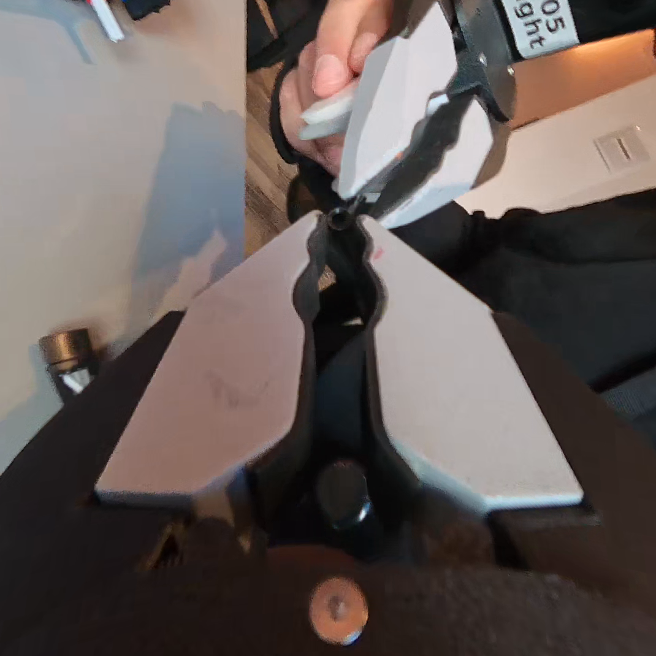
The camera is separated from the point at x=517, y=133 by 313.1 centimetres.
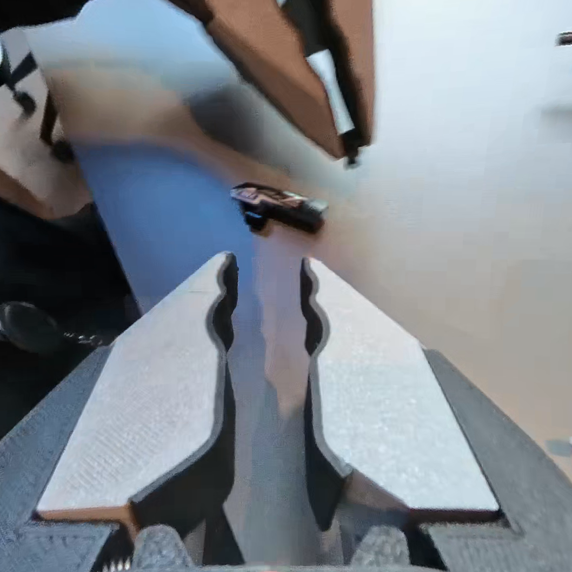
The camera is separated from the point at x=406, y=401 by 8.2 centimetres.
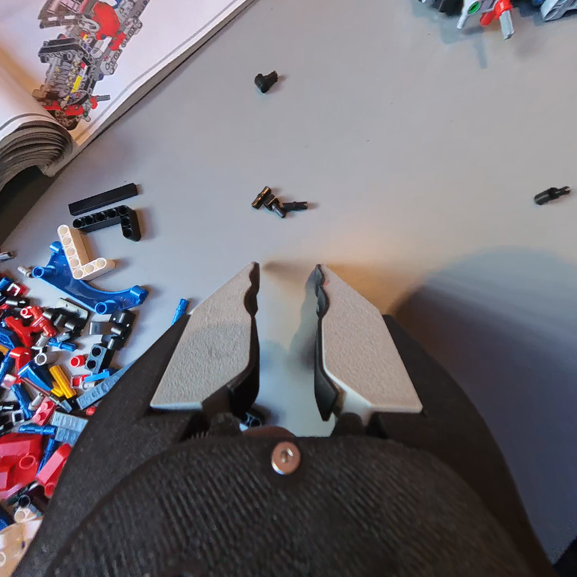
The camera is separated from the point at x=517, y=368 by 14.2 centimetres.
